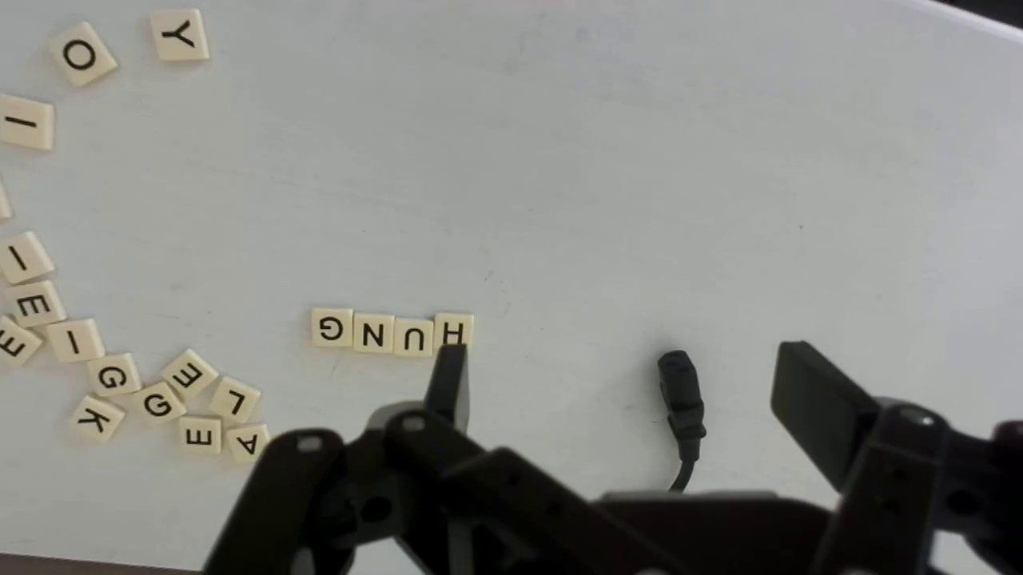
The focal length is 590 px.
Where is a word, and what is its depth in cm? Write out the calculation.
Position in the image: (368, 332)
Edge pixels: (312, 329), (472, 337)
Apparent span = √((472 − 312)² + (337 − 329)²) = 160 px
Actual span ≈ 7.6 cm
Distance from the camera = focal length × actual span / apparent span = 590 × 7.6 / 160 = 28.0 cm
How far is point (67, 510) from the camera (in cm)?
29.2
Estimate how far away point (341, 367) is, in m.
0.286
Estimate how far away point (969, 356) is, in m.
0.327
